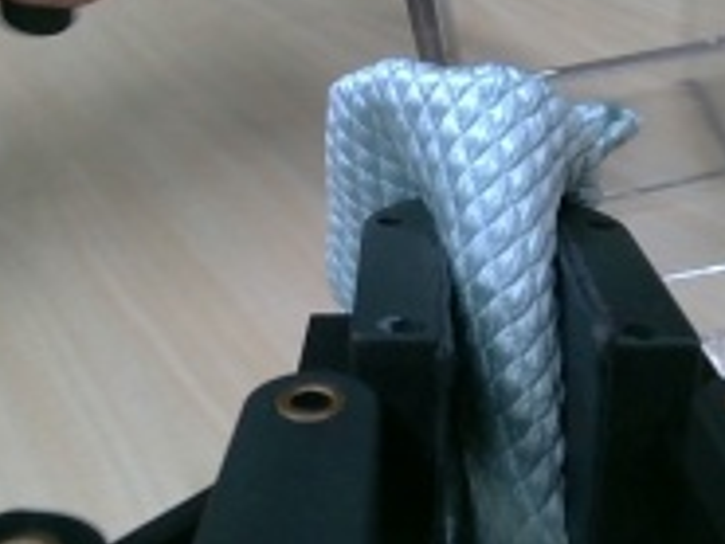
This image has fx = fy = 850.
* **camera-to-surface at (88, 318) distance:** 10.8 in
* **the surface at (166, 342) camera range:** 10.2 in
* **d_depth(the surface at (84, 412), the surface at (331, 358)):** 6.5 in
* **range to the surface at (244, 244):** 11.0 in
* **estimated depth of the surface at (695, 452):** 2.6 in
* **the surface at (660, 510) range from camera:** 2.9 in
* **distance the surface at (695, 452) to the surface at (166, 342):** 8.3 in
